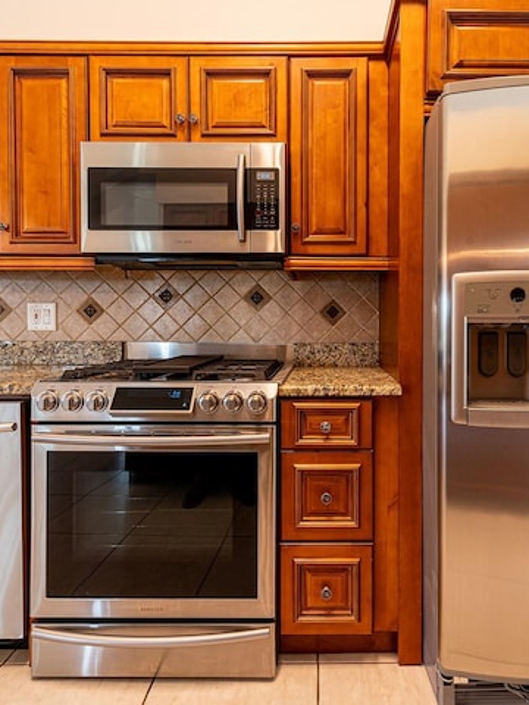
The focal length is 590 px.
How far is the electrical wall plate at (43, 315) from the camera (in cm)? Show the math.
Edges: (26, 316), (56, 316)
True span: about 12.7 cm
Apparent span = 56 - 26 = 30 px
Depth = focal length * true span / apparent span = 590 * 12.7 / 30 = 249.8 cm
